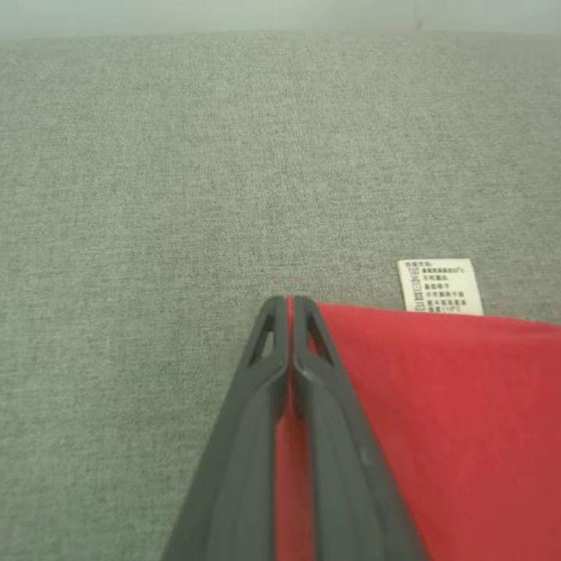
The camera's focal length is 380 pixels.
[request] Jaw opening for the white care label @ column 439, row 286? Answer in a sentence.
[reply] The white care label @ column 439, row 286 measures 27 mm across.
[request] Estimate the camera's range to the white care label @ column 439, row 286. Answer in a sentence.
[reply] The depth of the white care label @ column 439, row 286 is 125 mm.
